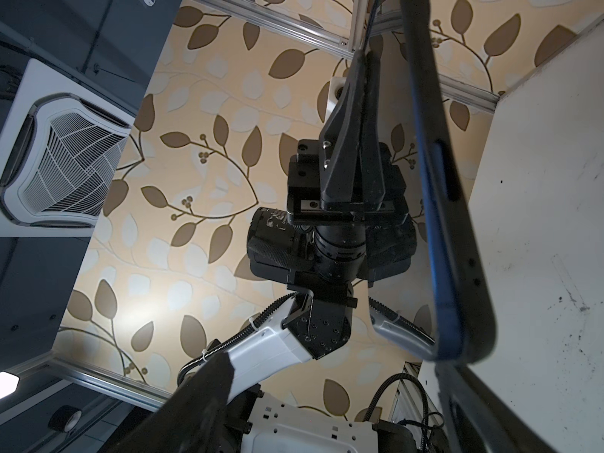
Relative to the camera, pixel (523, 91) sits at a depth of 20.3 inches.
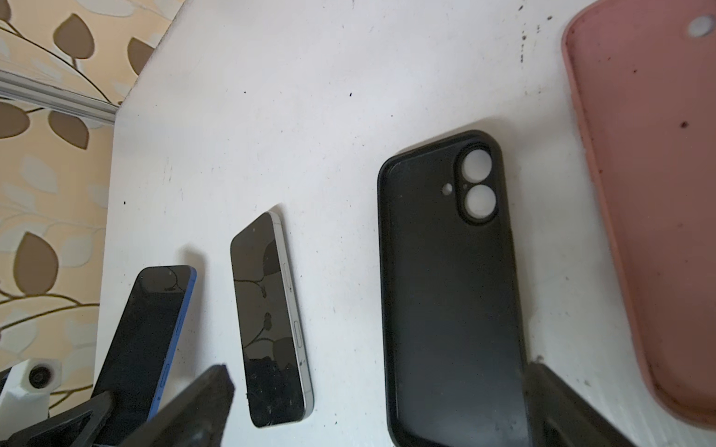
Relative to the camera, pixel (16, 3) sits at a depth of 20.3 inches.
